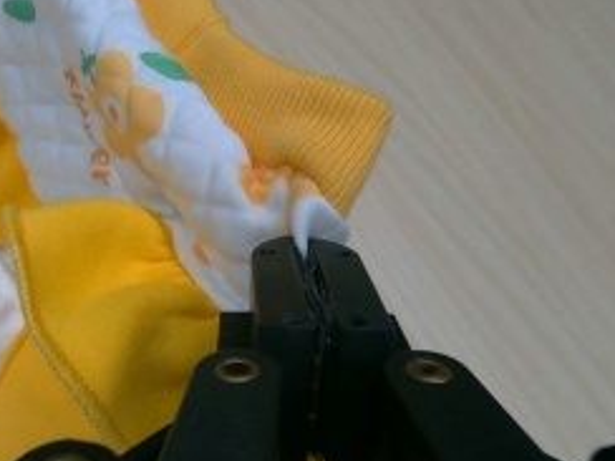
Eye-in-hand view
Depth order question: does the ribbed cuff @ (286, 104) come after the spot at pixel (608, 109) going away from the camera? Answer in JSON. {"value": false}
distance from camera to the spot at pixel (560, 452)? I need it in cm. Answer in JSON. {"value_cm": 21.9}
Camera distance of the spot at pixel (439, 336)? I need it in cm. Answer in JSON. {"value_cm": 22.3}
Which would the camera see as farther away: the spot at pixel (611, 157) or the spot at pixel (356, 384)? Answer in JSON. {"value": "spot at pixel (611, 157)"}
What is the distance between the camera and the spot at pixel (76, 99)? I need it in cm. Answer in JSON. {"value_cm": 12.5}
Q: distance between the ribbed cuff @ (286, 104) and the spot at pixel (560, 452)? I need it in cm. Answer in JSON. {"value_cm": 19.1}
